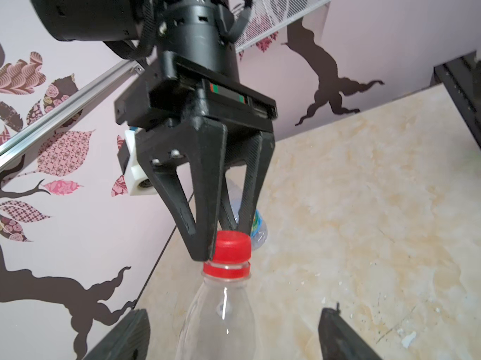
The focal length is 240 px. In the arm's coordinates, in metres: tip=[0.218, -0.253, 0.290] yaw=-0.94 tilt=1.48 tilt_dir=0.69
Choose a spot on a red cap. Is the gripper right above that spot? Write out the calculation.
Red cap: pixel (228, 248)
Where the gripper would land: below the picture
Offset right in the picture ≈ -0.004 m
Offset up in the picture ≈ 0.047 m
Picture right, in the arm's axes = (cos(yaw), sin(yaw)) = (cos(-0.94), sin(-0.94)) = (0.590, -0.808)
Picture up, in the arm's axes = (-sin(yaw), cos(yaw)) = (0.808, 0.590)
Move = offset right × picture right + offset up × picture up = -0.004 × (0.590, -0.808) + 0.047 × (0.808, 0.590) = (0.036, 0.031) m
Goal = tip + move = (0.218, -0.253) + (0.036, 0.031) = (0.254, -0.222) m
Length of the move = √(0.036² + 0.031²) = 0.048 m
Lined up (within 0.02 m)? 0.048 ≥ 0.02, so no
